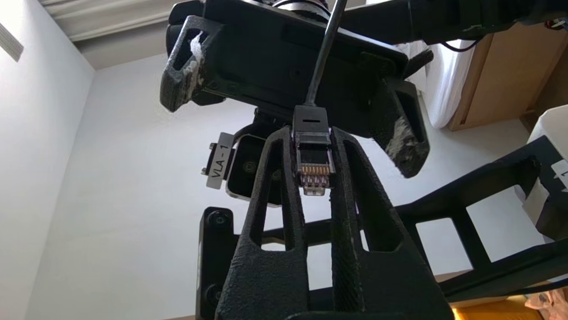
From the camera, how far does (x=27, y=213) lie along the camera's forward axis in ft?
6.461

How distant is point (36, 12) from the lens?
7.642ft

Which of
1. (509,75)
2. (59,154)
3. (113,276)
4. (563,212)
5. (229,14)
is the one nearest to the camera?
(229,14)

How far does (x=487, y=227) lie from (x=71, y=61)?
9.010 ft

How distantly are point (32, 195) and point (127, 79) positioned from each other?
1.059m

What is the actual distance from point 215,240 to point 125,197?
1.958 meters

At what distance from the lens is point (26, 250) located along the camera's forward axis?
191.9 cm

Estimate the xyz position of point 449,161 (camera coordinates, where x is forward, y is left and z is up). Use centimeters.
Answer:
(172.1, -77.6, -0.7)

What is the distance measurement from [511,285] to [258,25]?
0.834 ft

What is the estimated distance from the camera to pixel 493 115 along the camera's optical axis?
1794 millimetres

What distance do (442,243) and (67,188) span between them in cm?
209.0

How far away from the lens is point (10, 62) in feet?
6.766

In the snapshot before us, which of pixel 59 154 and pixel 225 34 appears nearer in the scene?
pixel 225 34

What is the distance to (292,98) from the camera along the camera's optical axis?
0.196m

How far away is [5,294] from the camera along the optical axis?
5.825 feet

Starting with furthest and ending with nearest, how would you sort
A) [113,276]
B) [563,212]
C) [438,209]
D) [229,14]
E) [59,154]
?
1. [59,154]
2. [113,276]
3. [438,209]
4. [563,212]
5. [229,14]

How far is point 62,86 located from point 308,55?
8.940 feet

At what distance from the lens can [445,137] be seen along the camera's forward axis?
5.866ft

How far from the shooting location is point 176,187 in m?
2.025

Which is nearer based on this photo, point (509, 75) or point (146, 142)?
point (509, 75)

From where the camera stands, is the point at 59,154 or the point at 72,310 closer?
the point at 72,310

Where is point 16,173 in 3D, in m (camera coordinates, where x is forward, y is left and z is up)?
(1.951, 1.449, -0.071)

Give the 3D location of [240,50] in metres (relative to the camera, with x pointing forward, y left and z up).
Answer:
(0.185, 0.022, 0.056)
